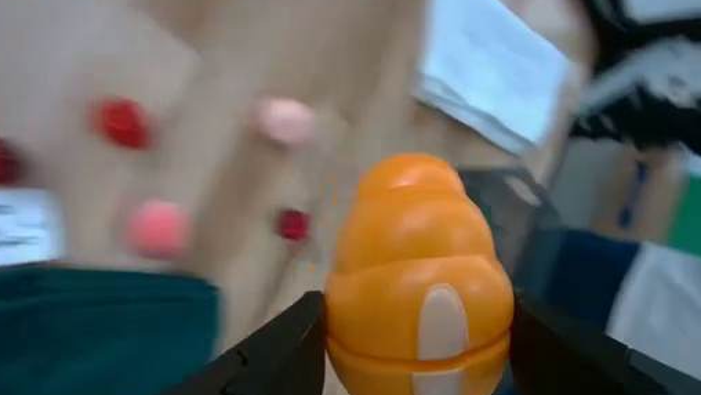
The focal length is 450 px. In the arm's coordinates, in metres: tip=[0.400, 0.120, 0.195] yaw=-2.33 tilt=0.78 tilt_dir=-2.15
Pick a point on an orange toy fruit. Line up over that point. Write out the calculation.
Orange toy fruit: pixel (418, 290)
Where the gripper would land: (424, 315)
Offset right in the picture ≈ -0.016 m
Offset up in the picture ≈ 0.014 m
Picture right, in the arm's axes = (cos(yaw), sin(yaw)) = (cos(-2.33), sin(-2.33)) = (-0.688, -0.725)
Picture up, in the arm's axes = (-sin(yaw), cos(yaw)) = (0.725, -0.688)
Move = offset right × picture right + offset up × picture up = -0.016 × (-0.688, -0.725) + 0.014 × (0.725, -0.688) = (0.021, 0.002) m
New position = tip + move = (0.400, 0.120) + (0.021, 0.002) = (0.421, 0.122) m
Distance to move = √(0.021² + 0.002²) = 0.021 m
Lined up to begin with (within 0.02 m)? 0.021 ≥ 0.02, so no
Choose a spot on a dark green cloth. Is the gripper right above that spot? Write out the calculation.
Dark green cloth: pixel (87, 336)
Where the gripper would land: (424, 315)
Offset right in the picture ≈ -0.040 m
Offset up in the picture ≈ -0.059 m
Picture right, in the arm's axes = (cos(yaw), sin(yaw)) = (cos(-2.33), sin(-2.33)) = (-0.688, -0.725)
Picture up, in the arm's axes = (-sin(yaw), cos(yaw)) = (0.725, -0.688)
Move = offset right × picture right + offset up × picture up = -0.040 × (-0.688, -0.725) + (-0.059) × (0.725, -0.688) = (-0.015, 0.070) m
New position = tip + move = (0.400, 0.120) + (-0.015, 0.070) = (0.385, 0.190) m
Distance to move = √((-0.015)² + 0.070²) = 0.072 m
Lined up (within 0.02 m)? 0.072 ≥ 0.02, so no
